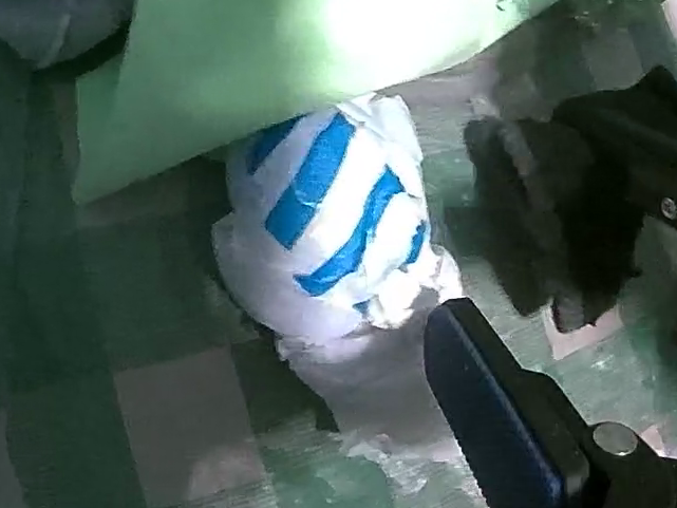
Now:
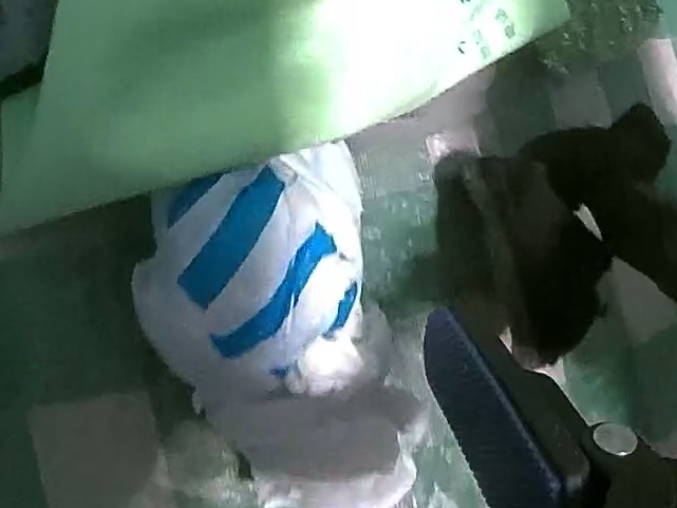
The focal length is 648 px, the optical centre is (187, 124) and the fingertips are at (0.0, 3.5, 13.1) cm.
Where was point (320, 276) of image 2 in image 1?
[392, 213]
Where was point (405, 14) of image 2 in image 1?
out of view
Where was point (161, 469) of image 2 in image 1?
[245, 424]
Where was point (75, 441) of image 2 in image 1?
[160, 401]
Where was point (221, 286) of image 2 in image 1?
[303, 226]
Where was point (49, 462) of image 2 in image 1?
[135, 424]
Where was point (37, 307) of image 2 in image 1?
[120, 271]
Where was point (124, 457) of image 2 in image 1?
[208, 414]
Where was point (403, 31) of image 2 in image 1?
out of view
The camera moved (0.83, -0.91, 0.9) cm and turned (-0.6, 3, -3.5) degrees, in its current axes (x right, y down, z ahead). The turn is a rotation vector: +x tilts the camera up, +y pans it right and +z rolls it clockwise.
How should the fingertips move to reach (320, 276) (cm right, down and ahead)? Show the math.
In image 1: (392, 213)
Lens distortion: small
Corrected for the turn = (392, 213) rotated by (0.6, -3, 3.5) degrees = (350, 216)
Disparity in y = 216 - 276 = -60 px
Pixels from centre = 216 - 124 = 92 px
Depth = (focal length * move down - pixels from centre * move ahead) / disparity = (648 * (-0.91) - 92 * 0.9) / (-60) = (-589.68 - 82.8) / (-60) = -672.48 / (-60) = 11.2 cm
Right of the camera = (x - centre x) * depth / focal length = (320 - 187) * 11.2 / 648 = 2.3 cm
Down from the camera = (y - centre y) * depth / focal length = (276 - 124) * 11.2 / 648 = 2.6 cm
From the fingertips = (right, down, depth) - fingertips = (2.3, 2.6, 11.2) - (0.0, 3.5, 13.1) = (2.3, -0.9, -1.9) cm
Would closing now pinch that exact spot? maybe
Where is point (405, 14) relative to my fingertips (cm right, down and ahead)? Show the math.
In image 1: out of view, so can't triangulate
Depth: about 12.4 cm
Right of the camera: about 4.4 cm
Down from the camera: about -2.2 cm
From the fingertips = (right, down, depth) - fingertips = (4.4, -2.2, 12.4) - (0.0, 3.5, 13.1) = (4.4, -5.7, -0.7) cm
Would closing now pinch that exact spot? no
